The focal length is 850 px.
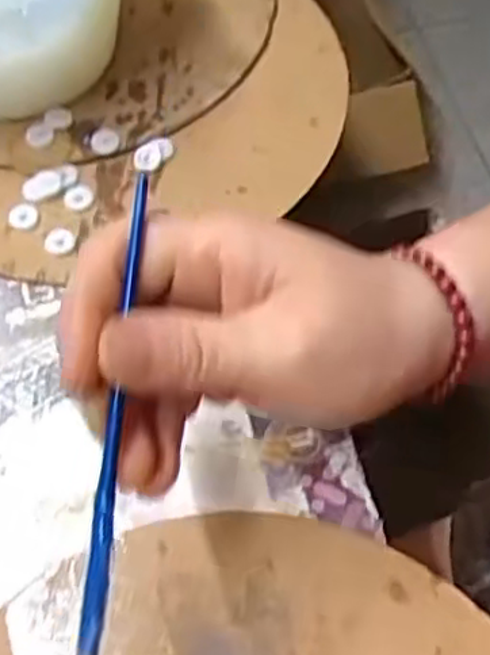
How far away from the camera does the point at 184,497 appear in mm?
325

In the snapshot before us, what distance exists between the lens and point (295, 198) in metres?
0.393

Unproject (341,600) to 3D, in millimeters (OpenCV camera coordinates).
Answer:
(34, 97, 295)

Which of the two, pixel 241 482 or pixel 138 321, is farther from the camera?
pixel 241 482

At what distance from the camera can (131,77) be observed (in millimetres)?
432

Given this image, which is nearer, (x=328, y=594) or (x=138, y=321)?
(x=138, y=321)

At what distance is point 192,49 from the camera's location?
1.438 ft

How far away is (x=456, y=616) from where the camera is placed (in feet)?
0.948

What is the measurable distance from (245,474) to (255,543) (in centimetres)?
2.9

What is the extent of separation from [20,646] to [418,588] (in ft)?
0.459

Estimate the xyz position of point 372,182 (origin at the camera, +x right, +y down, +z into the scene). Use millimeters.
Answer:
(181, -204, 1216)

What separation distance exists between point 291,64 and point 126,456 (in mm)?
258

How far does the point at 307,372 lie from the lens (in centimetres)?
24.0

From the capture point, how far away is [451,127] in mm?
1337

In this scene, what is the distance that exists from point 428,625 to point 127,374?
142 millimetres

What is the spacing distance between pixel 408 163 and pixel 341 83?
822mm

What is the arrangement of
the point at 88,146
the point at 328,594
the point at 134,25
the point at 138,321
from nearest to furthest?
the point at 138,321, the point at 328,594, the point at 88,146, the point at 134,25

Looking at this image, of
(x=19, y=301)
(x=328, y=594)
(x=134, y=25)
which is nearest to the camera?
(x=328, y=594)

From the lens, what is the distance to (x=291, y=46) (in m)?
0.442

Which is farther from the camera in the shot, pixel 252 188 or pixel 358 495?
pixel 252 188

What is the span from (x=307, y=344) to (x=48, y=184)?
202 millimetres

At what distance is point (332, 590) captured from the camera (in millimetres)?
297

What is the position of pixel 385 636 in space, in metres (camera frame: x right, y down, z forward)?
(0.048, 0.107, 0.287)
